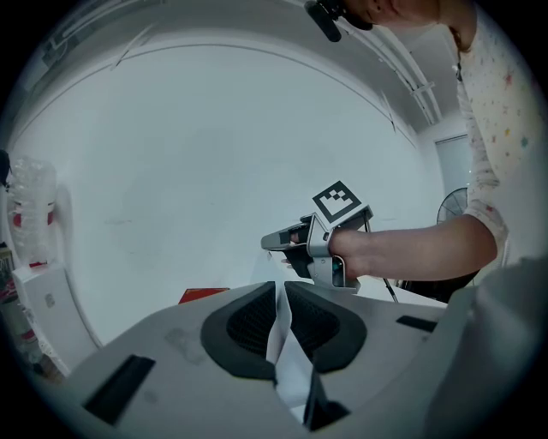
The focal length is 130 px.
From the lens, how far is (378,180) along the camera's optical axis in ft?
2.482

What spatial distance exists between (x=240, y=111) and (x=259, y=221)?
1.571 ft

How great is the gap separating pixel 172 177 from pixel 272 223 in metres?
0.413

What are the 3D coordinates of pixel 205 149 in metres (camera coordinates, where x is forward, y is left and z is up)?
(0.415, 0.265, 0.258)

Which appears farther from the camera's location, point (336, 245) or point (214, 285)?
point (214, 285)

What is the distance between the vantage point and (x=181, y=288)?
15.18 inches

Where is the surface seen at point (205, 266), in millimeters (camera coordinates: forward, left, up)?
(421, 257, -174)

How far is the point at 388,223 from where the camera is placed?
80.0 cm

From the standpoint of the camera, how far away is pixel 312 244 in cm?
16.5

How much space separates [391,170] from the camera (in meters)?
0.845

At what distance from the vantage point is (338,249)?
15.5cm

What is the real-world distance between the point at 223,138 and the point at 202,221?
0.328m

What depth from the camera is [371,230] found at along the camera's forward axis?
0.715 metres

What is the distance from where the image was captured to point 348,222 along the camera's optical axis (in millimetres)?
170

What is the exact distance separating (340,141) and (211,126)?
666 millimetres

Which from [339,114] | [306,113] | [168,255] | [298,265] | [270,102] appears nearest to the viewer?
[298,265]

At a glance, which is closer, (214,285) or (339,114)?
(214,285)
